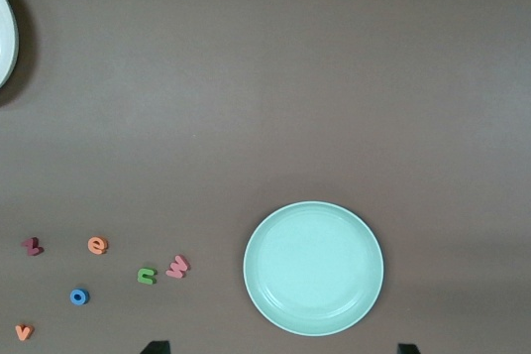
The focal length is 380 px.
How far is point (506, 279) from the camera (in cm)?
55.4
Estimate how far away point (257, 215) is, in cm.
55.8
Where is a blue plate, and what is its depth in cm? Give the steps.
Position in the image: (313, 258)
Endpoints: (244, 268), (382, 268)
Apparent size = 382 - 244 = 138 px
Real size ≈ 19.8 cm
Distance = focal length * real size / apparent size = 380 * 19.8 / 138 = 54.5 cm
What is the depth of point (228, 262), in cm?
57.2
